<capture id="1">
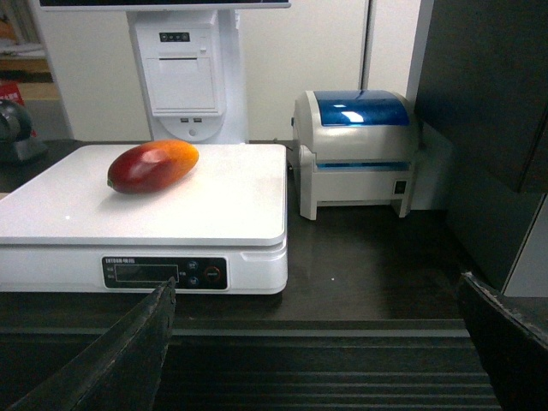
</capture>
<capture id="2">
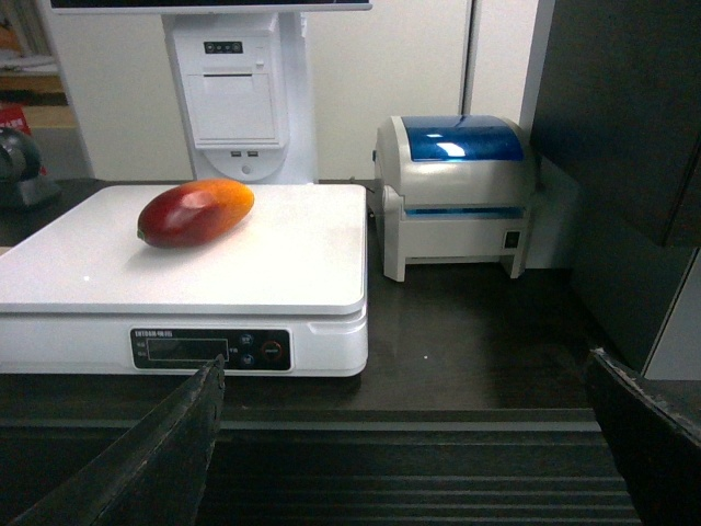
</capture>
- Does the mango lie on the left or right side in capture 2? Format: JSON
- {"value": "left"}
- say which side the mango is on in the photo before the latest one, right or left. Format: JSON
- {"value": "left"}
